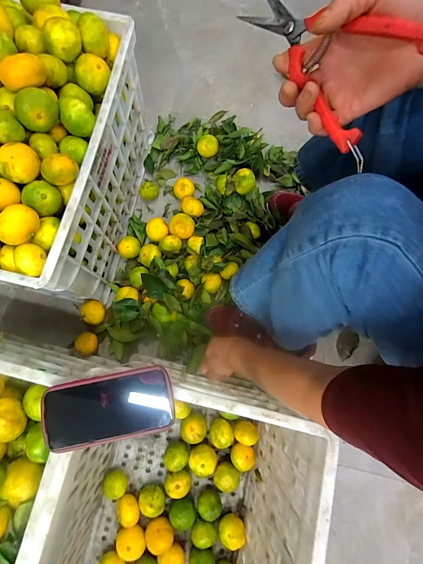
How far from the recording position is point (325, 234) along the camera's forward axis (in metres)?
0.294

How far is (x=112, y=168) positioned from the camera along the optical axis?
1.805 ft

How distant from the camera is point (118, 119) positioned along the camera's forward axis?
0.547 meters

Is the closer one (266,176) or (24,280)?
(24,280)

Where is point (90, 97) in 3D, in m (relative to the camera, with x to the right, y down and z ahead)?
(-0.205, -0.314, 0.470)

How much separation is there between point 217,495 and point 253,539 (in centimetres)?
9.7

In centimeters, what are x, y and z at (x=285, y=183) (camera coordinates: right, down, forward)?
(19.1, -26.1, 77.5)

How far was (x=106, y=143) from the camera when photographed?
50.7 cm

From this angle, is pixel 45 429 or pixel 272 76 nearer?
pixel 45 429

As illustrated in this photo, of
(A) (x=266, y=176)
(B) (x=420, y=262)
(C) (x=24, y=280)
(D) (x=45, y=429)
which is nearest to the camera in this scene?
(B) (x=420, y=262)

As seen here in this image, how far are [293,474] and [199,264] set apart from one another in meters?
0.430

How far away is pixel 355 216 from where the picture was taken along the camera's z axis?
27.9 cm

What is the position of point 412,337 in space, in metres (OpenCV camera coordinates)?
(0.211, 0.058, 0.325)

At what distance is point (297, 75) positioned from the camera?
11.27 inches

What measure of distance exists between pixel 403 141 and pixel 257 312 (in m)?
0.322

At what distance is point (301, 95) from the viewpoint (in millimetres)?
274

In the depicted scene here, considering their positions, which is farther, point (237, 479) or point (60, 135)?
point (237, 479)

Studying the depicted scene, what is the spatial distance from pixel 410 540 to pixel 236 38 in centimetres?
131.7

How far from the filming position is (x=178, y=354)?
692 millimetres

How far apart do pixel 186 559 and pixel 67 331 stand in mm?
546

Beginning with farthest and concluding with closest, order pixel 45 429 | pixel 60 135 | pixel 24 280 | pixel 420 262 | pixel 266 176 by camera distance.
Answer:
pixel 266 176 → pixel 60 135 → pixel 24 280 → pixel 45 429 → pixel 420 262

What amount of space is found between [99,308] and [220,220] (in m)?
0.363

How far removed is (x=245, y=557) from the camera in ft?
1.918
